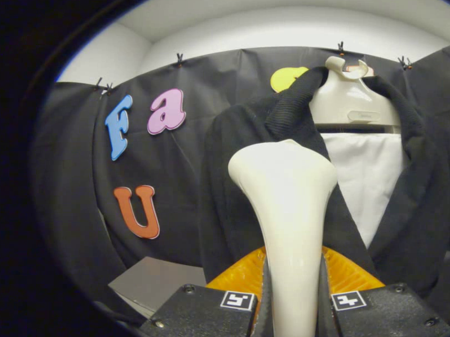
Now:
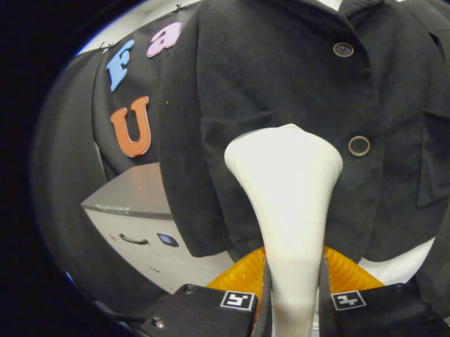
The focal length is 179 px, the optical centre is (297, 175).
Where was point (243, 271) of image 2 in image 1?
on the gripper
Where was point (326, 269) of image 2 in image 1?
on the gripper
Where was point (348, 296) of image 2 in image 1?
on the gripper
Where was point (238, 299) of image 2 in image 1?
on the gripper
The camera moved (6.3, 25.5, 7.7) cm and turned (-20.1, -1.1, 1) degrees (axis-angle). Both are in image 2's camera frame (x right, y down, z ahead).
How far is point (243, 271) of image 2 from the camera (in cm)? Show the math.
Same point in image 1: it moves with the camera, so can't triangulate
Estimated depth ≈ 9.3 cm
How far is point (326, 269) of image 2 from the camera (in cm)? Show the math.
Same point in image 1: it moves with the camera, so can't triangulate
Estimated depth ≈ 9.8 cm
